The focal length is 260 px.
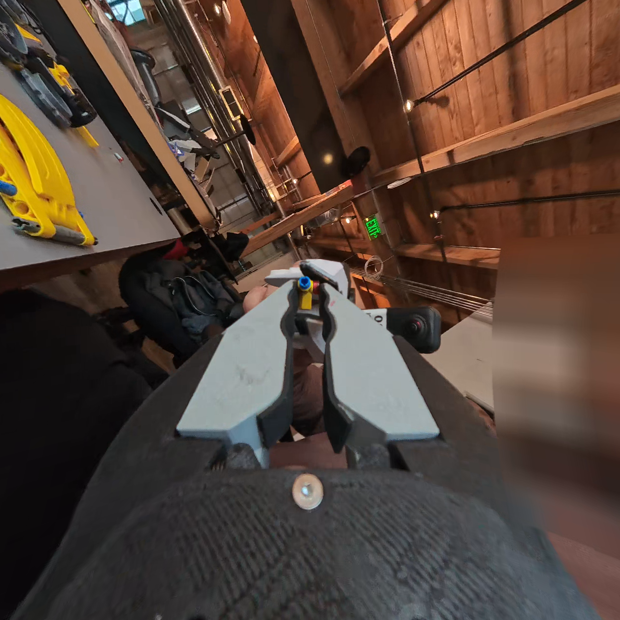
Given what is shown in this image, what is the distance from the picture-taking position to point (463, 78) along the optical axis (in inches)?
93.78

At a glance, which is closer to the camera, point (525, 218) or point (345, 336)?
point (345, 336)

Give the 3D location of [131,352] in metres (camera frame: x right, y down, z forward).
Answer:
(-0.442, 0.105, 0.646)

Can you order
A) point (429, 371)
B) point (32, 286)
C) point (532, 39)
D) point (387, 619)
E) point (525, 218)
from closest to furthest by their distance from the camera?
point (387, 619) → point (429, 371) → point (32, 286) → point (532, 39) → point (525, 218)

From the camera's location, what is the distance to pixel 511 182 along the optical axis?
8.034ft

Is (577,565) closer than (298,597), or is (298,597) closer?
(298,597)

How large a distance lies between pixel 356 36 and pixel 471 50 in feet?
5.164

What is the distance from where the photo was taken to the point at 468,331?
2890 mm

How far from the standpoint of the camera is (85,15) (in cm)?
43.9

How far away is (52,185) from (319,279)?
13.7cm

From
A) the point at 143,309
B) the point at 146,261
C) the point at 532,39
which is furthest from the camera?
the point at 532,39

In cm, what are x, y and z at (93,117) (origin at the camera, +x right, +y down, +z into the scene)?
(-21.8, -19.3, 26.1)

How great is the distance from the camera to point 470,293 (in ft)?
11.240

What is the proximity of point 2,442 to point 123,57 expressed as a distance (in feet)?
2.412

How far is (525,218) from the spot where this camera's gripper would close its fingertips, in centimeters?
327.3

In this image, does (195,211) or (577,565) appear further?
(195,211)

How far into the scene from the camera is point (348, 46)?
3.246 m

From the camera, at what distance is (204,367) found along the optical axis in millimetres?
81

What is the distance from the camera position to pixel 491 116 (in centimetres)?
233.2

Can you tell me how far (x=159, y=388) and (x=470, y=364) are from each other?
2.993 meters

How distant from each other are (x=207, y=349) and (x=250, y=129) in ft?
15.043

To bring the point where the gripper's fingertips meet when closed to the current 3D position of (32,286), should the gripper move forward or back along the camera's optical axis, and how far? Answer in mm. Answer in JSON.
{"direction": "forward", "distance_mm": 901}

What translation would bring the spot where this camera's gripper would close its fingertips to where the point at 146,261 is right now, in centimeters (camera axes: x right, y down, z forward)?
(-58.8, -15.9, 78.1)

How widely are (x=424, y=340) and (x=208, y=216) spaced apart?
54.2 centimetres

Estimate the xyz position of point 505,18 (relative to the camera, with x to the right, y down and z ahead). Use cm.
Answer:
(143.9, -214.8, 191.8)

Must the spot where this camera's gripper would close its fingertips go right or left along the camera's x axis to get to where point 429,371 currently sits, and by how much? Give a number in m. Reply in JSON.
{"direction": "right", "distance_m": 0.037}

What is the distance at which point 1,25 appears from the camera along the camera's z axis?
7.63 inches
